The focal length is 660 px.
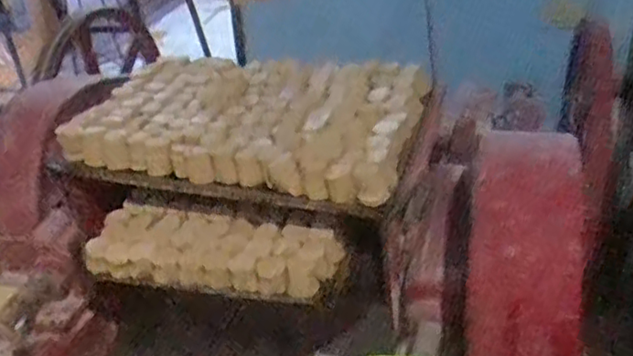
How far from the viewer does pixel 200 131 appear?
2.841 ft

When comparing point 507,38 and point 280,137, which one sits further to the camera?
point 507,38

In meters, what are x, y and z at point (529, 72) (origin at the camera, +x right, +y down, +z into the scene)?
(0.392, -0.195, 1.219)

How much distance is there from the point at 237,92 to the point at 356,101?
0.625 ft

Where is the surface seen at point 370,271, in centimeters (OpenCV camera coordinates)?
(6.9, 11.8, 83.4)

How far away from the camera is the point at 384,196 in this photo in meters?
0.758

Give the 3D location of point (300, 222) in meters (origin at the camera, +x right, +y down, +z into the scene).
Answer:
(-0.020, 0.055, 0.822)

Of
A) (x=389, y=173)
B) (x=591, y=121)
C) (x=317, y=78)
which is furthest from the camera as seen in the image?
(x=591, y=121)

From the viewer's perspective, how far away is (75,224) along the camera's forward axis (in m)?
0.900

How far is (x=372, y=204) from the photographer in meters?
0.760

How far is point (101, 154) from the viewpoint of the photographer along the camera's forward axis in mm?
868

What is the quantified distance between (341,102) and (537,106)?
0.570 metres

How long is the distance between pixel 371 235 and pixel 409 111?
0.195 meters

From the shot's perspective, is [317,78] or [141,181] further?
[317,78]

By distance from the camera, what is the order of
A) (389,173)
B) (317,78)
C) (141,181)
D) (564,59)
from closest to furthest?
(389,173) → (141,181) → (317,78) → (564,59)

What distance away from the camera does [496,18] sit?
3.587 feet

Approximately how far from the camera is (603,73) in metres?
1.144

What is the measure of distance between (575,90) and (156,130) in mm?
777

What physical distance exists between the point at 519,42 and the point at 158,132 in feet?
2.071

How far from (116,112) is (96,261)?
0.781 ft

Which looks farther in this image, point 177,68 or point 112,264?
point 177,68

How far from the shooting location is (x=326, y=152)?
31.91 inches

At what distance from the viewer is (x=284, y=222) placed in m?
0.811
